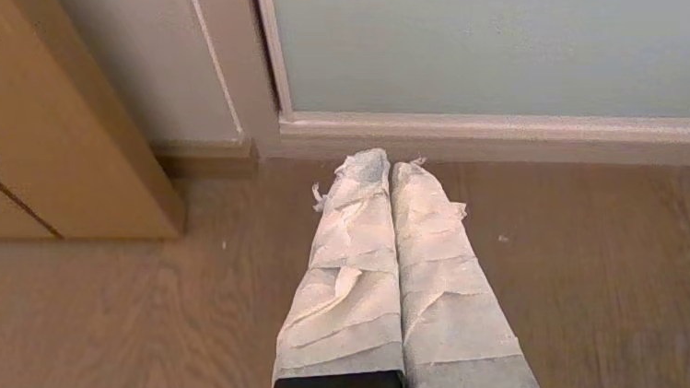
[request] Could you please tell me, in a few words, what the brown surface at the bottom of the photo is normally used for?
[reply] Walking or standing on
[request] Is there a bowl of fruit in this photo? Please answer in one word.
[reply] No
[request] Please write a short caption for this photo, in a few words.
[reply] Tape-wrapped gripper facing a pale panel
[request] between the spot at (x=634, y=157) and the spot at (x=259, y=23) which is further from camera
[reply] the spot at (x=634, y=157)
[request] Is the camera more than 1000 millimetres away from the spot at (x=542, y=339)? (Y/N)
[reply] N
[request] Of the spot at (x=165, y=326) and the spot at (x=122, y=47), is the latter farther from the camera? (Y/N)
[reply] N
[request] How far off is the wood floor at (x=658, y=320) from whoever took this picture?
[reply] 698 millimetres
